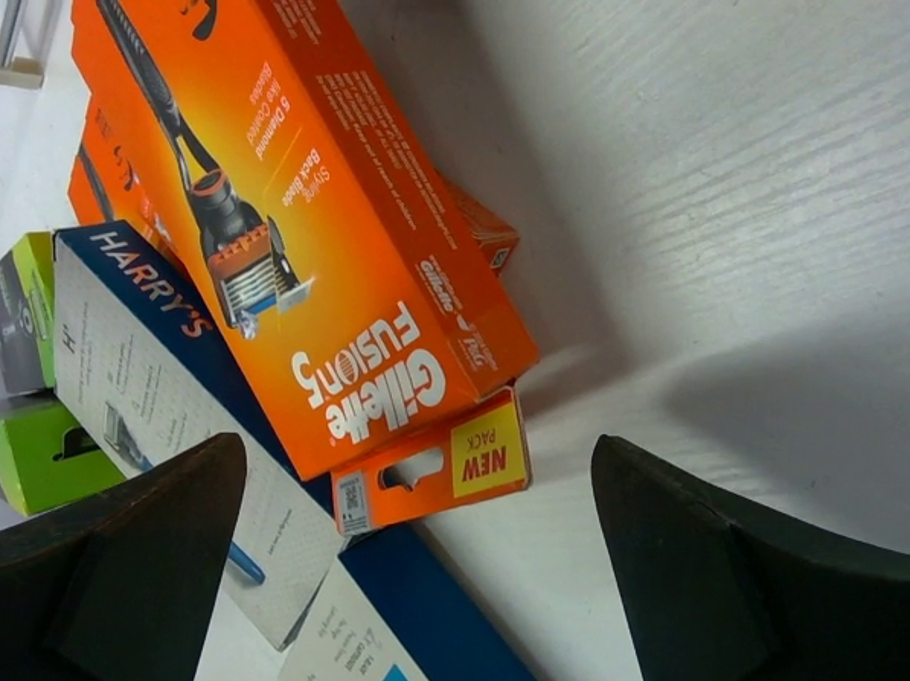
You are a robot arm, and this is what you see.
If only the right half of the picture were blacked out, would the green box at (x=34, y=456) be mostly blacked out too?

No

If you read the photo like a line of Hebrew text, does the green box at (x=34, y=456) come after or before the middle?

After

